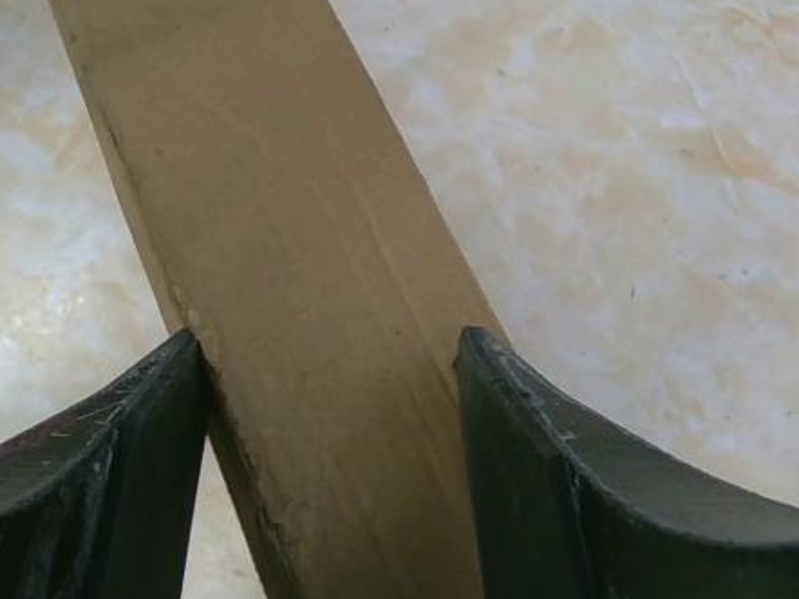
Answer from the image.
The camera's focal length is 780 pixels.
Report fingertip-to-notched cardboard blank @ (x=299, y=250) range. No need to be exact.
2 cm

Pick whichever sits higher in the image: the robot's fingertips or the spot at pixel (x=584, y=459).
the robot's fingertips

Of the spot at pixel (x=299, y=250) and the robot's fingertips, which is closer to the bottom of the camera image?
the robot's fingertips

